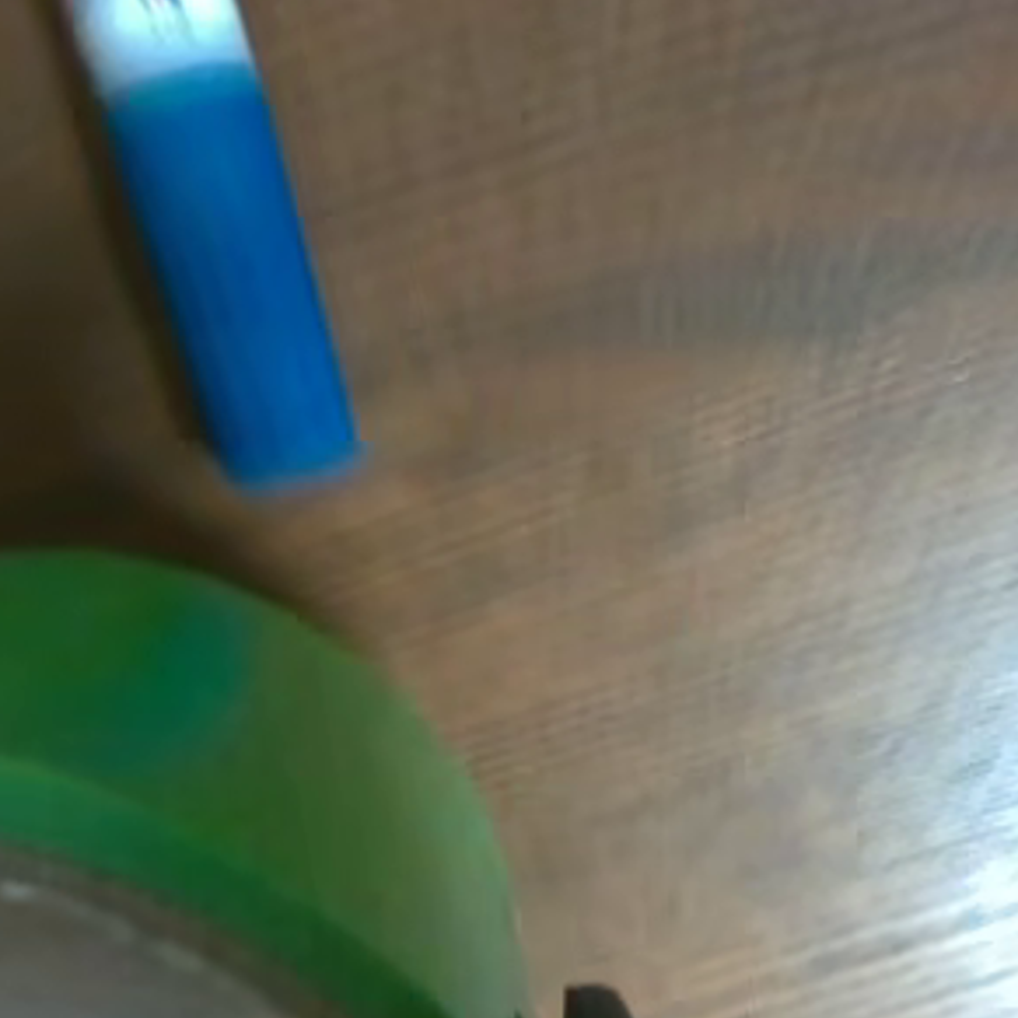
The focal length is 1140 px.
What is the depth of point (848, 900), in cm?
13.8
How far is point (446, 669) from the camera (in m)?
0.132
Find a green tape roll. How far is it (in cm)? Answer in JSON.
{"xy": [50, 722], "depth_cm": 6.7}
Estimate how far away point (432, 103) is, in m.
0.117
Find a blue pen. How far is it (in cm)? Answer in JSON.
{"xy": [176, 138], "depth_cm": 10.5}
